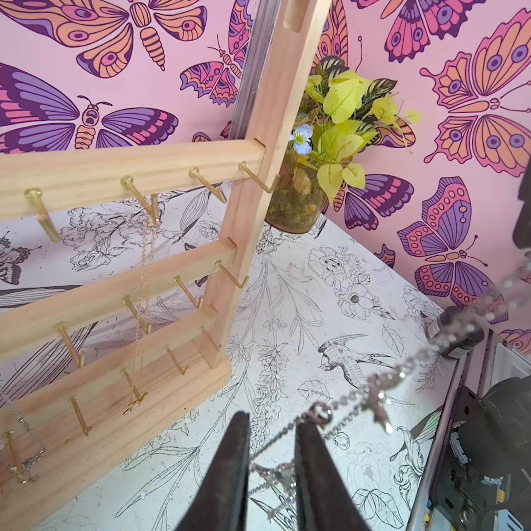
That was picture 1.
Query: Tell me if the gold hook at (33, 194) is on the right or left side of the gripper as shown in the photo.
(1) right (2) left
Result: 2
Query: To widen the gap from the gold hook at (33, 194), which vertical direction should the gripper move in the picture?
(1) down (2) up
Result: 1
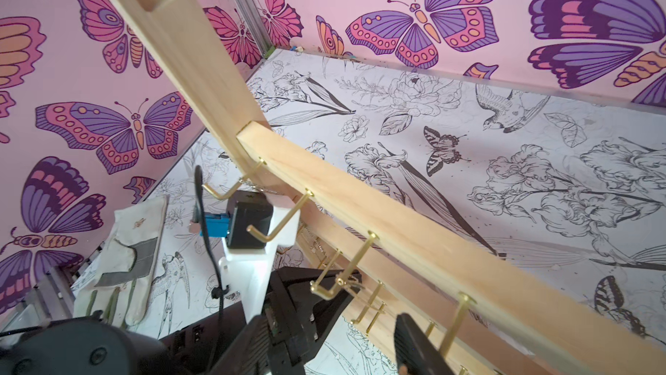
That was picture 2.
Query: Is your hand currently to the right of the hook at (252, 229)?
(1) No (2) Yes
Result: 2
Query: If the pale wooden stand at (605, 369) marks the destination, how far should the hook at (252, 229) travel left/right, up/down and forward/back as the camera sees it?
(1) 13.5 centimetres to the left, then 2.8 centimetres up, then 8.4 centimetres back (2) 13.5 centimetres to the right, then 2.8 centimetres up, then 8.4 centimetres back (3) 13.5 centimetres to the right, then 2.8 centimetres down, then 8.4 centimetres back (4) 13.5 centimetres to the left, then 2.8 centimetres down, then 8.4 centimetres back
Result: 3
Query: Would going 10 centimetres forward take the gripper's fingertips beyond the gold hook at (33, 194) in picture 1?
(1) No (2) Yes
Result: 2
